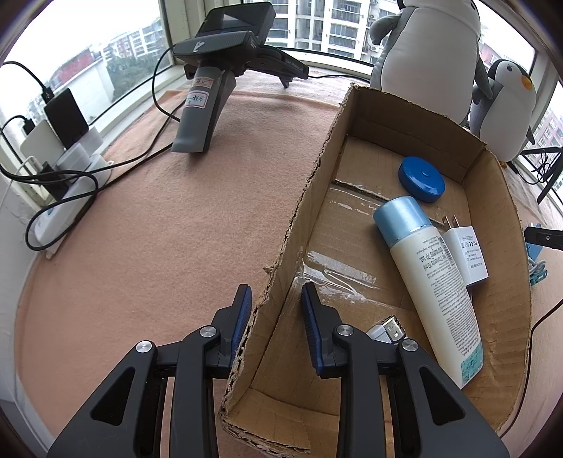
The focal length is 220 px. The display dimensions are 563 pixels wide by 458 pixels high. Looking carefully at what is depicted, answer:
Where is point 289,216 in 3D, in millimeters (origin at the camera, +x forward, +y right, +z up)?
(158, 8, 13)

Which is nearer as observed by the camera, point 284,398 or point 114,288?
point 284,398

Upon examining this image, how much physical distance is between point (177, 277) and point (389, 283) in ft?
0.473

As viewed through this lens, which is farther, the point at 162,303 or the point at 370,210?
the point at 370,210

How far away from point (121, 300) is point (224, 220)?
0.103m

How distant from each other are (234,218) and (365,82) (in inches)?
14.33

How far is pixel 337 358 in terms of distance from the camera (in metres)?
0.067

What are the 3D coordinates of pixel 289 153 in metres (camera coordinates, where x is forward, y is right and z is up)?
(0.192, 0.011, 0.075)

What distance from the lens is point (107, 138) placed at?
21.6cm

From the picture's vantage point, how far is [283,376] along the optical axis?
0.338ft

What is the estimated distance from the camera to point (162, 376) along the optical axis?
0.202ft

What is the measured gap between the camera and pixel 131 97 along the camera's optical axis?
0.245 meters

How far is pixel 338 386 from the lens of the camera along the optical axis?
3.89 inches

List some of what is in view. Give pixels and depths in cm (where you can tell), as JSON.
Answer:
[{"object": "torn cardboard box", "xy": [507, 197]}, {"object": "white plug adapter", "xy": [466, 254]}, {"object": "light-blue cap", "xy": [402, 220], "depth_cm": 12.3}, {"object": "round blue disc", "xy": [421, 179], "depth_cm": 15.5}, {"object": "silver USB plug", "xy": [389, 329], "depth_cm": 11.1}]

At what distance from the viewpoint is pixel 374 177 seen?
17.4 centimetres

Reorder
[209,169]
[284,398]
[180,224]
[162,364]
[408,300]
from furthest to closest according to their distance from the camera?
[209,169], [180,224], [408,300], [284,398], [162,364]

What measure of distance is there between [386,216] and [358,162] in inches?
3.00

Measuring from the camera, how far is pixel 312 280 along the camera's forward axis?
13.2 cm
